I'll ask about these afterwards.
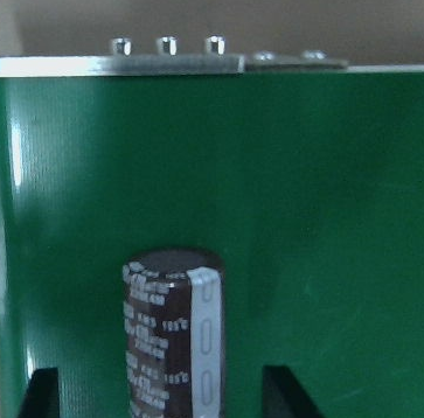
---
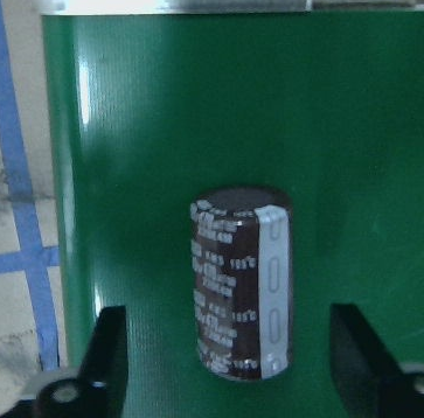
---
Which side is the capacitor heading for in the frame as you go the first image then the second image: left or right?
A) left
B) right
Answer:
B) right
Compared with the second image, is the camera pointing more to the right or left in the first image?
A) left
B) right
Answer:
B) right
